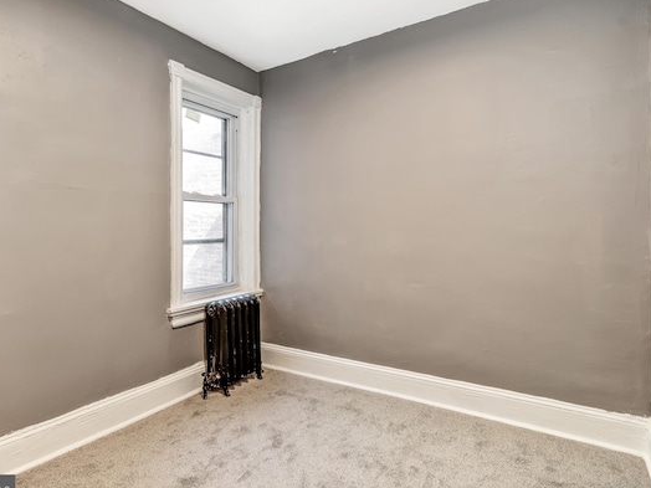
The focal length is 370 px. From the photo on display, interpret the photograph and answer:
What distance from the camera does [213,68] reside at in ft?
9.14

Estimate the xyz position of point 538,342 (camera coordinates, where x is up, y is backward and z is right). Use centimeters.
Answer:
(-57, -216, 124)

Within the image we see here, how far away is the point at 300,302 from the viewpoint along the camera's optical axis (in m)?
3.06

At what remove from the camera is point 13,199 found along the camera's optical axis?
1799 millimetres

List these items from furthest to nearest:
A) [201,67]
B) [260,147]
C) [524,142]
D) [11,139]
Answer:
1. [260,147]
2. [201,67]
3. [524,142]
4. [11,139]

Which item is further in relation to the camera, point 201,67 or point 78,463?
point 201,67

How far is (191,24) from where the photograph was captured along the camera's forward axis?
2.44 m

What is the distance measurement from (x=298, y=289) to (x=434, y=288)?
1.12 meters

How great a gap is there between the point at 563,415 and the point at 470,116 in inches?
71.9

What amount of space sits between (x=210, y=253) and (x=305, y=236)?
79 cm

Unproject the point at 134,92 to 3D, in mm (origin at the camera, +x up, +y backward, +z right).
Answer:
(942, -2283, -1184)

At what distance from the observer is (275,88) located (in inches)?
123

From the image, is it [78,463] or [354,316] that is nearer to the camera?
[78,463]

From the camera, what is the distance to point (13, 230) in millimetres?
1805

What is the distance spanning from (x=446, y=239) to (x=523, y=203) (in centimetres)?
49

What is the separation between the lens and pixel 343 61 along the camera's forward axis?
2.77 meters

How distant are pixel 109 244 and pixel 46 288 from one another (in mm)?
388

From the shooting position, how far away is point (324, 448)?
1.97m

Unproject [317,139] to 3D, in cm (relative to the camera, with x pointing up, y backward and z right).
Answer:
(83, -291, -6)

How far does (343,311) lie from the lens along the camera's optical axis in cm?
286

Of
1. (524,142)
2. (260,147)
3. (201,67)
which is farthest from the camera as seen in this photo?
(260,147)

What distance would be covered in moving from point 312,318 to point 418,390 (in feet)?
3.14

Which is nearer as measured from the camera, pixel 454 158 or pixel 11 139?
pixel 11 139
